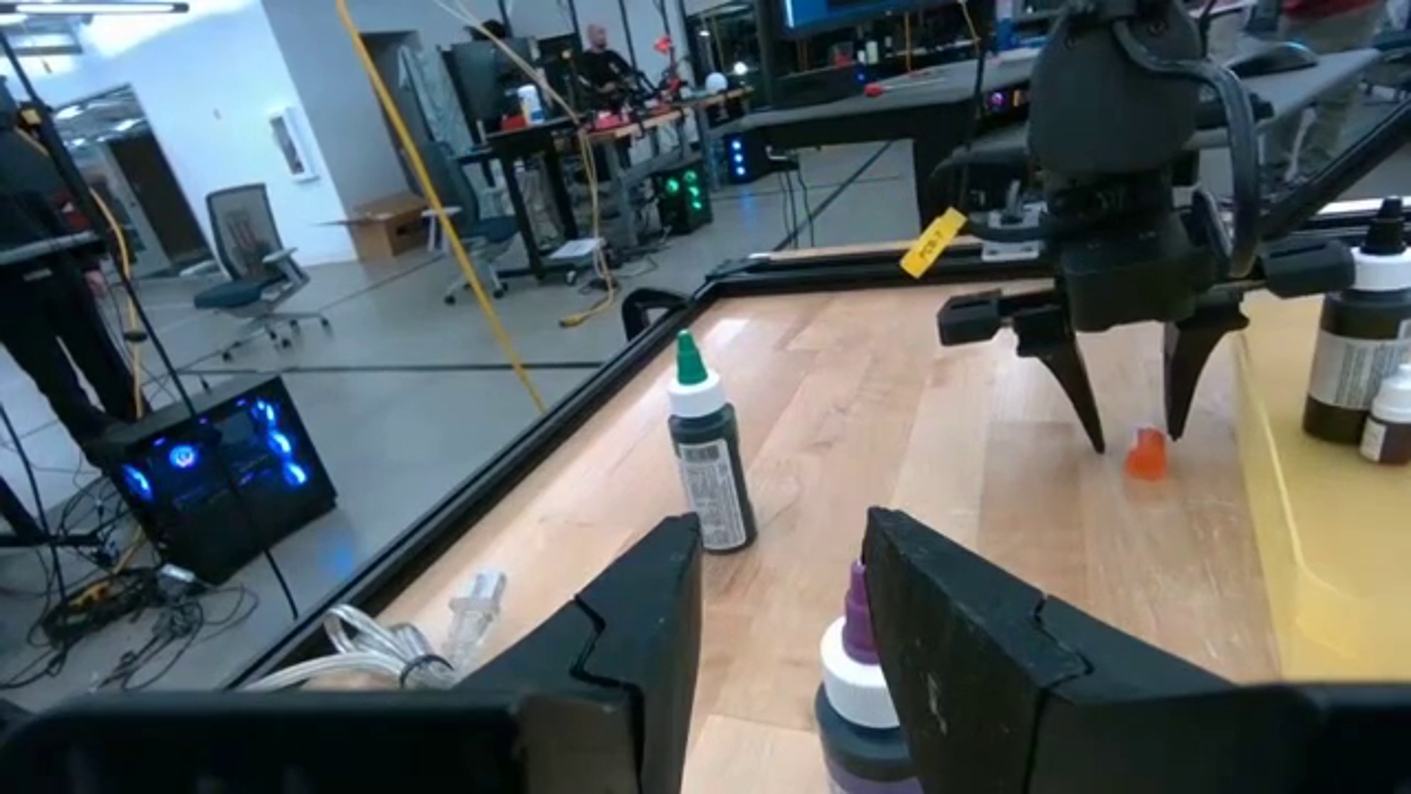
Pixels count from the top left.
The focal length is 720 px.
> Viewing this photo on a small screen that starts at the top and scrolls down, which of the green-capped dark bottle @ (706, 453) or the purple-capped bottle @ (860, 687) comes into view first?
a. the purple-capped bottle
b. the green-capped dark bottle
b. the green-capped dark bottle
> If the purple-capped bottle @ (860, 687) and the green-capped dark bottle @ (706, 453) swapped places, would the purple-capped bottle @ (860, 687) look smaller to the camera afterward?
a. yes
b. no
a. yes
